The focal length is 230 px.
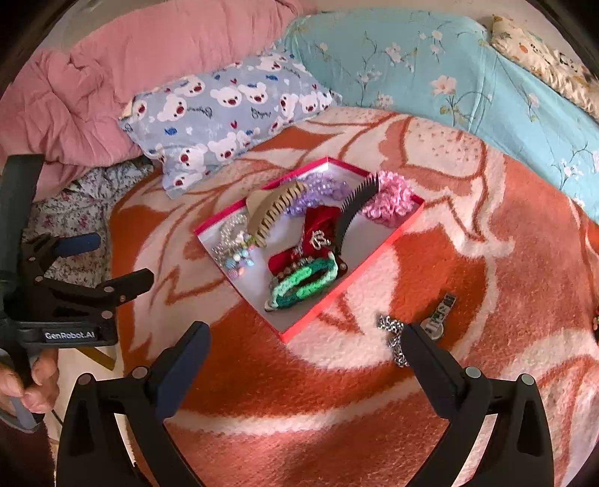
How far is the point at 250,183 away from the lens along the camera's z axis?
1.396ft

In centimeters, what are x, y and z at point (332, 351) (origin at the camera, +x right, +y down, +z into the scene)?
(2.8, 9.5, 21.7)

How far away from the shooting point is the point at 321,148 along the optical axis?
0.491m

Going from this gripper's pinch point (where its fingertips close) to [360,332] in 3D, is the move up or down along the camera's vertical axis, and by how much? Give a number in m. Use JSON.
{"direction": "down", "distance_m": 0.043}

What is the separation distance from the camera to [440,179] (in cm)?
37.5

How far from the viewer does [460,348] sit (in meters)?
0.193

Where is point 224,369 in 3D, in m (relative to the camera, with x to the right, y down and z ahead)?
(-0.081, 0.114, 0.205)

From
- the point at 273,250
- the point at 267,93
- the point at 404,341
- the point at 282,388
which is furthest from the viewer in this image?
the point at 267,93

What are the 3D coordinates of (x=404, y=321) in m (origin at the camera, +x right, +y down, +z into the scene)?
(0.115, 0.073, 0.239)

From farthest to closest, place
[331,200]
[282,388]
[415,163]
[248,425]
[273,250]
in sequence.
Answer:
[415,163] → [331,200] → [273,250] → [282,388] → [248,425]

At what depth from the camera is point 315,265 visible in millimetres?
253

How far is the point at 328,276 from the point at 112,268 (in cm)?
43.2

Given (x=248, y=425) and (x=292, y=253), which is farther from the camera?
(x=292, y=253)

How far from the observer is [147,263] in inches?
12.79

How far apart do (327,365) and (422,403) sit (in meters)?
0.102

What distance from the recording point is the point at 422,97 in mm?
411

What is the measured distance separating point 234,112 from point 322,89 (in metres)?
0.303

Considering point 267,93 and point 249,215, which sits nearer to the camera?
point 249,215

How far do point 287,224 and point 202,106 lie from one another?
353 millimetres

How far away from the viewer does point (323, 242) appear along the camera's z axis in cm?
28.4

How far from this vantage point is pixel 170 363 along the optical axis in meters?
0.071

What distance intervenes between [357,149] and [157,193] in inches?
18.63

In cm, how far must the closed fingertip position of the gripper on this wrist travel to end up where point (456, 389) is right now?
8.9

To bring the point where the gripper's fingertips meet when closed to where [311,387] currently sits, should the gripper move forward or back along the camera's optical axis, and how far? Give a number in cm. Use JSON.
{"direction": "forward", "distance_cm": 6.6}

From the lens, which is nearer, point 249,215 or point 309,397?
point 309,397

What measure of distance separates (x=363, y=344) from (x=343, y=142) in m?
0.446

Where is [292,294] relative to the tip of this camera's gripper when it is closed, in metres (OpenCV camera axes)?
(-0.013, 0.003, 0.110)
